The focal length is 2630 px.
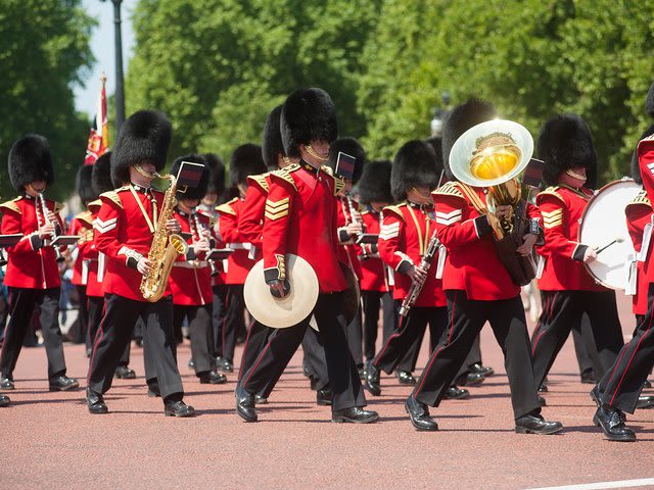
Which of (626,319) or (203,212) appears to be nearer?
(203,212)

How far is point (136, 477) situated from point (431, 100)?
53.7 m

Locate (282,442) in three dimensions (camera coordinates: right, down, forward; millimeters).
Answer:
(-235, 1046, 13898)

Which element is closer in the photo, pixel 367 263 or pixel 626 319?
pixel 367 263

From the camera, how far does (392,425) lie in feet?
49.7

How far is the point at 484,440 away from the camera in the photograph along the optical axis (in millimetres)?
13776

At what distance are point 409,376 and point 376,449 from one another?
267 inches

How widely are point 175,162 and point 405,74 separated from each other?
164 feet

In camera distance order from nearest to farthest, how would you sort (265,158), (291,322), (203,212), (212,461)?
1. (212,461)
2. (291,322)
3. (265,158)
4. (203,212)

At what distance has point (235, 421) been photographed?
15811 mm

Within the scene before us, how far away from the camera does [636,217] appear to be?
1533 centimetres

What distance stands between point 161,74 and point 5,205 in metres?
60.5

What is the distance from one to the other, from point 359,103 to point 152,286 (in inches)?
2454

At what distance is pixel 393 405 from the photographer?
1733cm

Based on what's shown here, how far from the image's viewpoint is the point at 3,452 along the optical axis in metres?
13.5

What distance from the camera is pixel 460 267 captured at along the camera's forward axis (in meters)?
14.3

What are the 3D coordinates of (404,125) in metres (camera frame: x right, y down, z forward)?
(2.01, -3.13, 68.38)

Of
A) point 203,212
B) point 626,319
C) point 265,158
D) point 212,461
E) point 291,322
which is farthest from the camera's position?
point 626,319

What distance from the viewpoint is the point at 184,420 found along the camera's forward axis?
15920 millimetres

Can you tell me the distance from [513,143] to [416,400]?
1607 mm

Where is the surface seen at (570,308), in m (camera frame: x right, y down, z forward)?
(1.59, 0.42, 17.18)

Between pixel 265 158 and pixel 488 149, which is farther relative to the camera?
pixel 265 158

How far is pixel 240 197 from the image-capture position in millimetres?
23435
